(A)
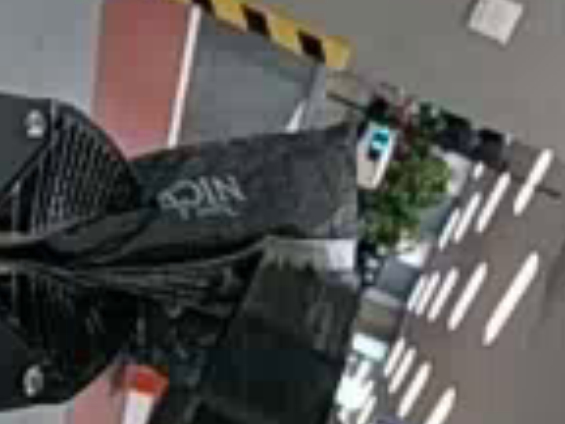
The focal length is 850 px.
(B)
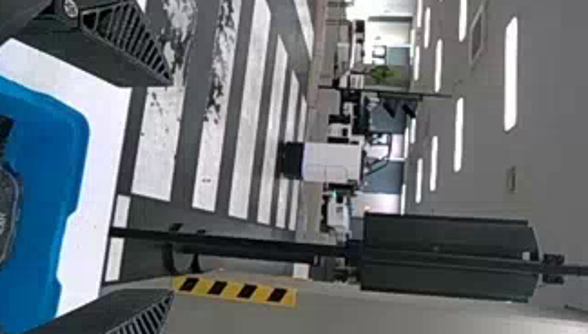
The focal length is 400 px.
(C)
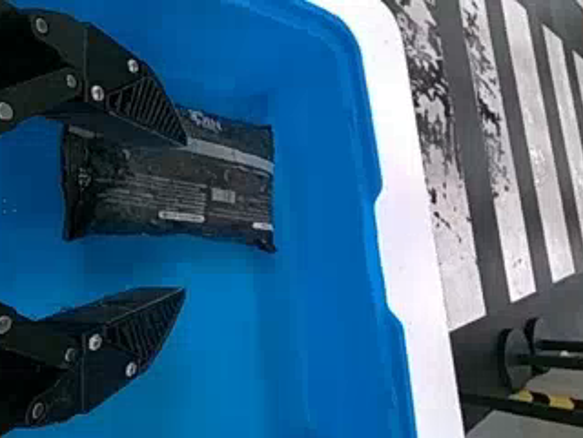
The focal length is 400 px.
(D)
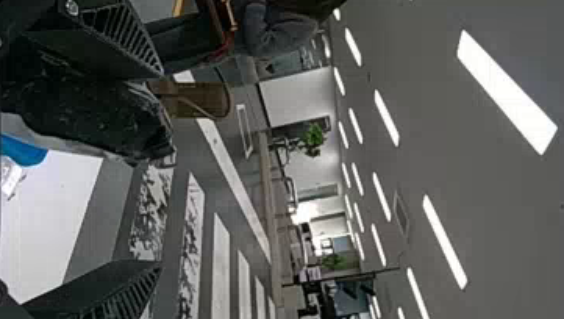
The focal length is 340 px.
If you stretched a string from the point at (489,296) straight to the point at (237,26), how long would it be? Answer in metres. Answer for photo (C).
2.19
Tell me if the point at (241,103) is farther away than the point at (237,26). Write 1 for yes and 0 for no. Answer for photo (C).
1
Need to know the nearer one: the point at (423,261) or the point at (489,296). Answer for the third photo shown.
point at (423,261)
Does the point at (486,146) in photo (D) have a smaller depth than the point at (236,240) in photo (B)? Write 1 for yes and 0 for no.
0
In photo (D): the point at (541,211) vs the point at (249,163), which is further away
point at (249,163)
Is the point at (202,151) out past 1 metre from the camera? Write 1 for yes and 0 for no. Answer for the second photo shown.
1
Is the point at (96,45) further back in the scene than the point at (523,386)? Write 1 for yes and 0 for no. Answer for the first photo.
0
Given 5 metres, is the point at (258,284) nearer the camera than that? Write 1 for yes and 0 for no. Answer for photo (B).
1
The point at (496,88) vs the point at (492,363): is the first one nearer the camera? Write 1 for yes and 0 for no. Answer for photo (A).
1
